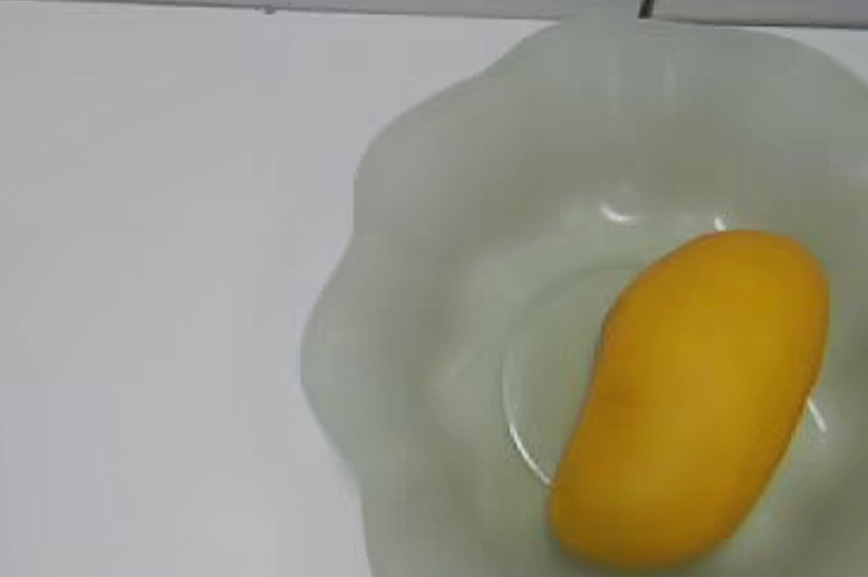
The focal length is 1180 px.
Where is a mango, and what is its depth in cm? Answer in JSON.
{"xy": [708, 357], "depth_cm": 33.9}
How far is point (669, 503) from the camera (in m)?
0.328
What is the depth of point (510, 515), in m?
0.377
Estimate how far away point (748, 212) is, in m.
0.386
